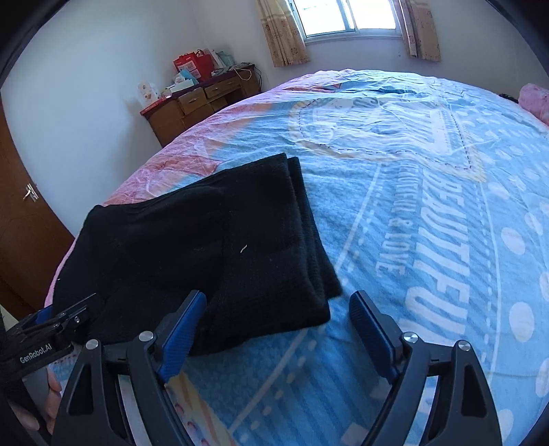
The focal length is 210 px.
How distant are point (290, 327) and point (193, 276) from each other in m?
0.065

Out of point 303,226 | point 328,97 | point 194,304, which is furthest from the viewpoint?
point 328,97

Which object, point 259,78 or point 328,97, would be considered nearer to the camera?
point 328,97

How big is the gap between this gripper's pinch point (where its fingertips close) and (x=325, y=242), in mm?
49

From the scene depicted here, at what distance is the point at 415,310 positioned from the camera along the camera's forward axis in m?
0.095

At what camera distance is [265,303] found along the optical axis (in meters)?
0.088

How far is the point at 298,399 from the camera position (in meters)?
0.083

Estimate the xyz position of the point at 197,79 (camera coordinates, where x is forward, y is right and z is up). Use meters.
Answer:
(1.577, -0.801, 1.581)

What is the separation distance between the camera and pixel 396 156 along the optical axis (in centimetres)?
19.6

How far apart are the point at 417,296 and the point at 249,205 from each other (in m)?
0.122

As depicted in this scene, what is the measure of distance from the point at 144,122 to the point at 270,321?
2199 mm

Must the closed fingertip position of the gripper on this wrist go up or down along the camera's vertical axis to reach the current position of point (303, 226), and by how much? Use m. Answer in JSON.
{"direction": "up", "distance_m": 0.042}

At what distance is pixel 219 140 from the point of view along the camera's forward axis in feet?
1.121

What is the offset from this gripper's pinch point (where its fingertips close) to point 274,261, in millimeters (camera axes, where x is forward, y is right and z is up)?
(-30, -2, 24)

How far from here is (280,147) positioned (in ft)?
0.901

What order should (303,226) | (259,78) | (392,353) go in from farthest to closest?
1. (259,78)
2. (303,226)
3. (392,353)

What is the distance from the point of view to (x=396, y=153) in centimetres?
20.0

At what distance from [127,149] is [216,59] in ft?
4.466

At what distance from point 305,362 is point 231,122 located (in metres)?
0.429

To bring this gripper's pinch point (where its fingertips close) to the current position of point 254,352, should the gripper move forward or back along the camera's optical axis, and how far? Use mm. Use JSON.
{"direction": "back", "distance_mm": 24}

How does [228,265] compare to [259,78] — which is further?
[259,78]

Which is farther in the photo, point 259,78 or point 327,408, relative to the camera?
point 259,78

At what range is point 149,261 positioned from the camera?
138mm

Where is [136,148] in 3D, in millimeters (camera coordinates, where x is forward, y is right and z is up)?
(1526, -1310, 818)

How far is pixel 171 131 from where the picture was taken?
4.915 feet

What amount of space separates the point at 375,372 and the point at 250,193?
134mm

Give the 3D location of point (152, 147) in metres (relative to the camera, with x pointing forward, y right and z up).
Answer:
(1.665, -1.209, 0.867)
